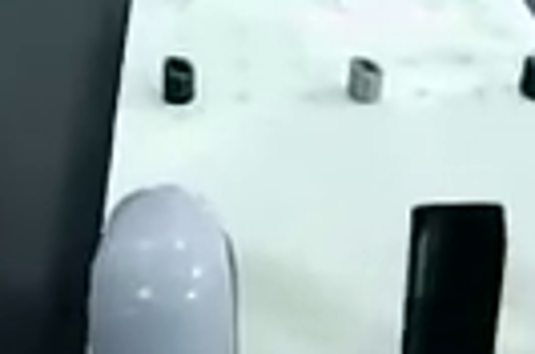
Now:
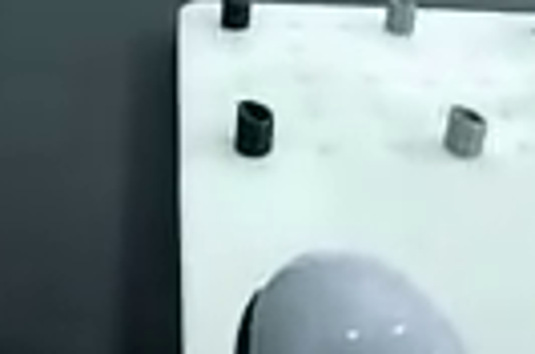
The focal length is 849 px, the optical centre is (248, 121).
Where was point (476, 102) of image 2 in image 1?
[380, 52]
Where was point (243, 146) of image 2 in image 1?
[170, 96]
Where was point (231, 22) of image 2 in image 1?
out of view
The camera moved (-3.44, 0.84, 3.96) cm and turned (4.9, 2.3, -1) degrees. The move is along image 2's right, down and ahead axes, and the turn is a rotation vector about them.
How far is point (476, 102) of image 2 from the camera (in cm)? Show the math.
Same point in image 1: (380, 52)
Lens distortion: too large to triangulate
Depth by eye: about 26.3 cm
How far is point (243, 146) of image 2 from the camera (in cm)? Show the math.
Same point in image 1: (170, 96)
Lens distortion: small
Corrected for the turn = (170, 96) rotated by (-4.9, -2.3, 1) degrees = (135, 167)
Parallax in x = 135 - 243 = -108 px
Pixels from centre = 135 - 248 = -113 px
Depth = (focal length * move right - pixels from centre * move ahead) / parallax = (849 * (-3.44) - (-113) * 3.96) / (-108) = (-2920.56 - (-447.48)) / (-108) = -2473.08 / (-108) = 22.9 cm
